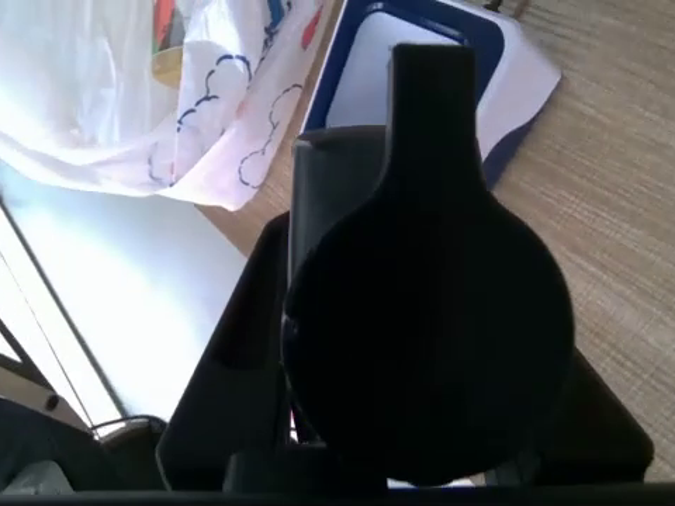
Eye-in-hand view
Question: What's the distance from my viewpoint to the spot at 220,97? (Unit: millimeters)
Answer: The spot at 220,97 sits about 254 mm away.

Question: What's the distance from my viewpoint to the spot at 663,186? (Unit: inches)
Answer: That's 7.9 in.

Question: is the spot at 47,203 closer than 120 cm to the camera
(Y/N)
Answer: N

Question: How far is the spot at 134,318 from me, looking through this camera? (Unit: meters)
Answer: It's roughly 1.688 m from the lens.

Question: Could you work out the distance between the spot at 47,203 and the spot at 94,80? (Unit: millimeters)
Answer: I'd say 2170 mm.

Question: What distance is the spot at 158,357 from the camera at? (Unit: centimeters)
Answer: It's 159.5 cm away.

